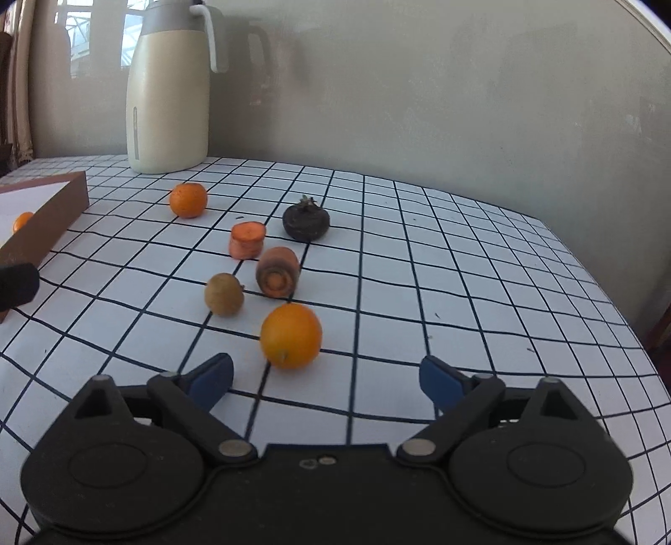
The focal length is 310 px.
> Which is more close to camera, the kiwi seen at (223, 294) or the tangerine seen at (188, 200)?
That's the kiwi.
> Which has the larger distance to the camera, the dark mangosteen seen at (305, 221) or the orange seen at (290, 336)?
The dark mangosteen, by depth.
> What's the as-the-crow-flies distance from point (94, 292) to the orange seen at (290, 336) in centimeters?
Around 16.3 cm.
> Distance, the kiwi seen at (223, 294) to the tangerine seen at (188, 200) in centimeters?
15.1 cm or so.
